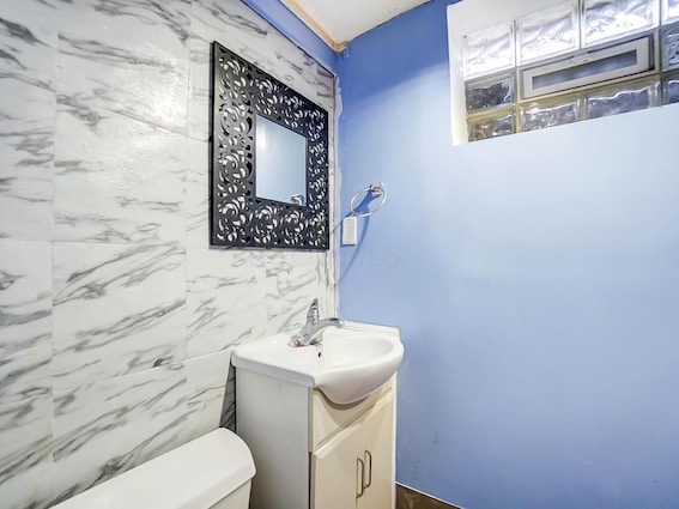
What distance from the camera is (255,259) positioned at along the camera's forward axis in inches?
42.9

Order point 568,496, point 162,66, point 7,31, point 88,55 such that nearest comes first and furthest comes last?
point 7,31 → point 88,55 → point 162,66 → point 568,496

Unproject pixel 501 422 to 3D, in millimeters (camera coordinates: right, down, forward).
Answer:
(633, 662, 1162)

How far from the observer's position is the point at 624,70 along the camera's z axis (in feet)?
3.59

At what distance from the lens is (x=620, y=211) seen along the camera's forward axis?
3.28 ft

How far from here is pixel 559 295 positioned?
1.08 m

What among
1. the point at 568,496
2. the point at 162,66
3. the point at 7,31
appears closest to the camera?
the point at 7,31

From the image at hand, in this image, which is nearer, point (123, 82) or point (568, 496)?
point (123, 82)

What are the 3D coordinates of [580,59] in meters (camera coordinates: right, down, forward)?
(0.93, -0.76, 1.16)

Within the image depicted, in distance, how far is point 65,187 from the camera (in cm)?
62

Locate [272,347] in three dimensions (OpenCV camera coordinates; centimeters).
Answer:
(-26, 36, 107)

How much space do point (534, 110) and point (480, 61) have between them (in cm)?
34

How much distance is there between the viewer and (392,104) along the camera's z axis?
1.40 meters

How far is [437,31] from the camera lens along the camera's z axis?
1.29 meters

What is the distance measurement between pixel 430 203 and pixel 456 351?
0.66 meters

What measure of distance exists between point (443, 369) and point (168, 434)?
41.8 inches

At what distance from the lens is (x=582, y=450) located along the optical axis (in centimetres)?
104

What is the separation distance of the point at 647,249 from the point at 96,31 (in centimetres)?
170

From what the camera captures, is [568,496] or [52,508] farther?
[568,496]

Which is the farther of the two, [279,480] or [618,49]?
[618,49]

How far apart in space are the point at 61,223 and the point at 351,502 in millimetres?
1161

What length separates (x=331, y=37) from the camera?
1.48 metres

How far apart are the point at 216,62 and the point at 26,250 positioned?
0.77 metres
